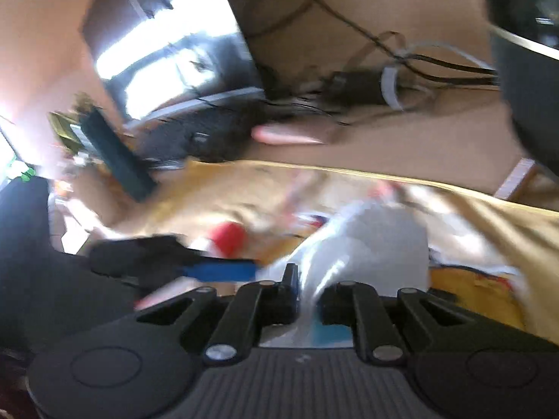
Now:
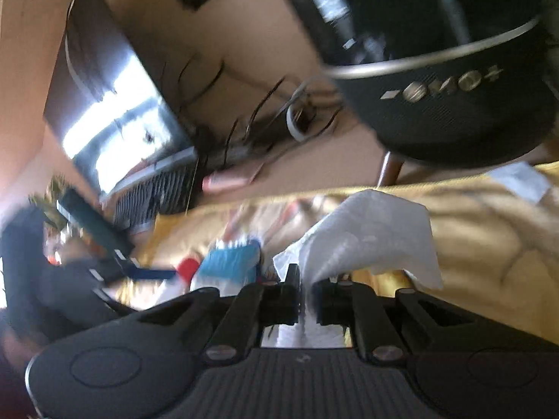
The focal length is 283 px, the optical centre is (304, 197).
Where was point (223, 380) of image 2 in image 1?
on the gripper
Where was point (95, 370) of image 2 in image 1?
on the gripper
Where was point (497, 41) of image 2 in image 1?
out of view
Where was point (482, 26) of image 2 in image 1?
out of view
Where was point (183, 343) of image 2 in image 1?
on the gripper
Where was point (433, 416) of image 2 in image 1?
on the gripper
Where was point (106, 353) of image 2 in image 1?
on the gripper
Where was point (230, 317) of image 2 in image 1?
on the gripper
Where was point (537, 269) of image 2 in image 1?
out of view
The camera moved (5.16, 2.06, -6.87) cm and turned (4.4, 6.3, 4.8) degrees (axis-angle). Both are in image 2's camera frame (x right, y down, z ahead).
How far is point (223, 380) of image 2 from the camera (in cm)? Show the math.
Same point in image 1: it moves with the camera, so can't triangulate
Depth by eye ≈ 4.4 cm
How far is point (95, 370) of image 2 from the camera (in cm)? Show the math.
Same point in image 1: it moves with the camera, so can't triangulate
Depth by eye ≈ 3.8 cm
